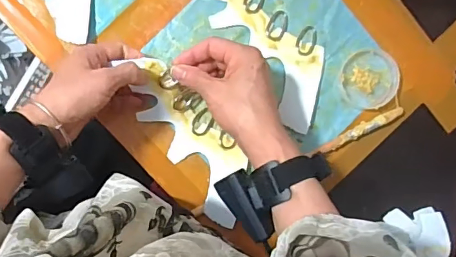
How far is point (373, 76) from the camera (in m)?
0.498
